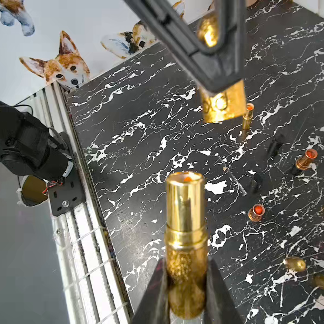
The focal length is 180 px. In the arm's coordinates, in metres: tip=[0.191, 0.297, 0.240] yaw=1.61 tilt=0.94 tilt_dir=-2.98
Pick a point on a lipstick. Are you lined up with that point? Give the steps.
Lipstick: pixel (184, 207)
Going straight down, the gripper lands at: (190, 267)
Gap right in the image ≈ 0.004 m
Gap up in the image ≈ 0.020 m
Image right, in the arm's axes = (cos(yaw), sin(yaw)) = (cos(1.61), sin(1.61)) = (-0.039, 0.999)
Image up, in the arm's axes = (-sin(yaw), cos(yaw)) = (-0.999, -0.039)
Move = gap right * image right + gap up * image up = 0.004 * (-0.039, 0.999) + 0.020 * (-0.999, -0.039) = (-0.020, 0.003) m
New position = tip + move = (0.191, 0.297) + (-0.020, 0.003) = (0.171, 0.300) m
Length of the move = sqrt((-0.020)^2 + 0.003^2) = 0.02022 m
Lined up (within 0.02 m)? 0.02022 >= 0.02, so no
